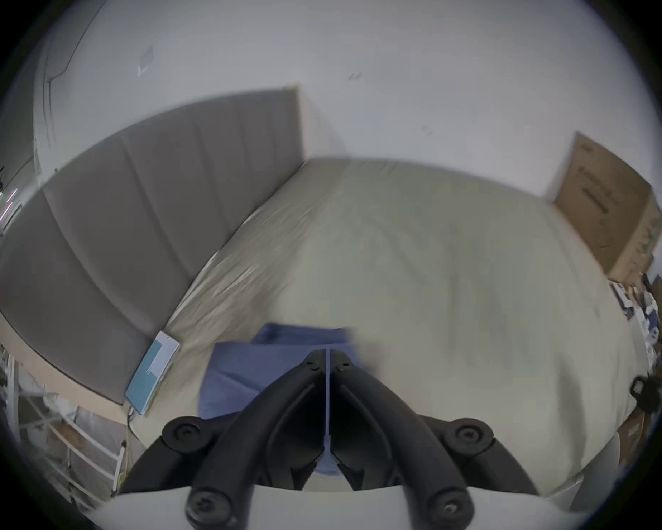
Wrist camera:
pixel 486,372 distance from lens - 23 cm
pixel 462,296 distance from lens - 33 cm
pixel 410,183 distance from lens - 67 cm
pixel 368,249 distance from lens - 43 cm
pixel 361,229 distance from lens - 48 cm
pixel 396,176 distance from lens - 72 cm
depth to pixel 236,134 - 42 cm
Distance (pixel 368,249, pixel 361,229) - 7 cm
